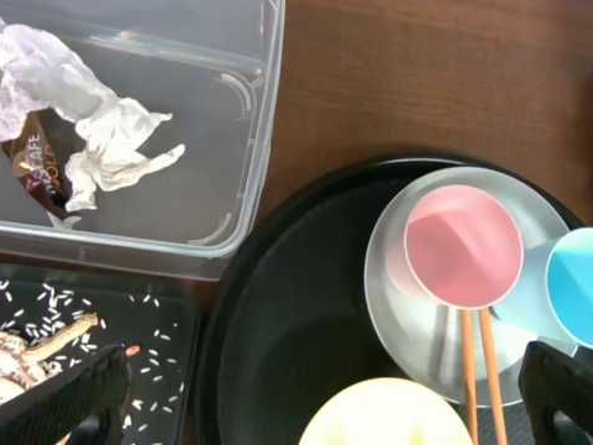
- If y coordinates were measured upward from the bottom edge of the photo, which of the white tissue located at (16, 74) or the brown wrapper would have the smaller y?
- the brown wrapper
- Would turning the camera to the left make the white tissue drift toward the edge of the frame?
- no
